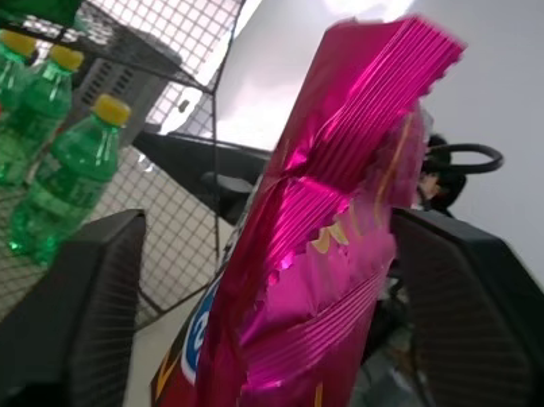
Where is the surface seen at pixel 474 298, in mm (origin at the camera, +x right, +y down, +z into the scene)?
(28, 13, 77)

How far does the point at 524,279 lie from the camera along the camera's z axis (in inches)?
3.04

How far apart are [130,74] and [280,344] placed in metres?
0.624

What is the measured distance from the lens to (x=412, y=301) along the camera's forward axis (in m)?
0.097

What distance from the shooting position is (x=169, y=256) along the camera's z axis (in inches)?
24.17

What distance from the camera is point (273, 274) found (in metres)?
0.109

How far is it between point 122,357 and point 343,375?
5.5 cm

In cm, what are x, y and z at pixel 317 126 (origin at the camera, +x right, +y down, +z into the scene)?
(1.0, -1.6, 11.3)

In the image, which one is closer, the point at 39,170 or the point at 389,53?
the point at 389,53

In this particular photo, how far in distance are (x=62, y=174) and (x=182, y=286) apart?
8.50 inches

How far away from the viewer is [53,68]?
46.3 cm

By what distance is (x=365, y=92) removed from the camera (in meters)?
0.113

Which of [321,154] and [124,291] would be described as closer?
[124,291]

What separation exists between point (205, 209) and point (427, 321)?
2.464 ft

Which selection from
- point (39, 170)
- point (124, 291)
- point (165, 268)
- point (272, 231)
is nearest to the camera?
point (124, 291)

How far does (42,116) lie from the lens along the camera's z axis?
465 millimetres

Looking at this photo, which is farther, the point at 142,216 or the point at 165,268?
the point at 165,268

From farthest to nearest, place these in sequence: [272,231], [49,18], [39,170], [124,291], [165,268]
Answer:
[165,268]
[39,170]
[49,18]
[272,231]
[124,291]

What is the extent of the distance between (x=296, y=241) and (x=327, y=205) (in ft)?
0.035

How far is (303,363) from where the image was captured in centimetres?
11.1

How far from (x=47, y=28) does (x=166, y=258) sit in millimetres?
373

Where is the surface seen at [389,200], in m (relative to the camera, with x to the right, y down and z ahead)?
(0.026, -0.001, 0.123)

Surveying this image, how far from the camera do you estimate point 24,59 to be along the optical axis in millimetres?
419
